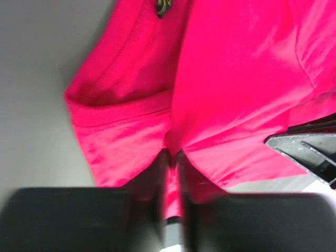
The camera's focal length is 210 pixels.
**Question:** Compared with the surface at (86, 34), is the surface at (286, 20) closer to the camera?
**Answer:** nope

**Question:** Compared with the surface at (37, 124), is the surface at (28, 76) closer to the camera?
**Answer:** yep

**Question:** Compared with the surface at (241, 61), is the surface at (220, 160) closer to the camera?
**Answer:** nope

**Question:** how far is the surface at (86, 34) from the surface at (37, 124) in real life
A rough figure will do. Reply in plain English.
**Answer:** Best guess: 7 cm.

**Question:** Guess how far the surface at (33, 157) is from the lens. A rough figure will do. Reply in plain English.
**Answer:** 16 cm or so.

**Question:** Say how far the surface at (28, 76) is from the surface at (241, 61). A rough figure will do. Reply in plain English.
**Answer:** I'd say 14 cm.

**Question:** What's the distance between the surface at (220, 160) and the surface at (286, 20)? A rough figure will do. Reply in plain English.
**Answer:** About 19 cm.

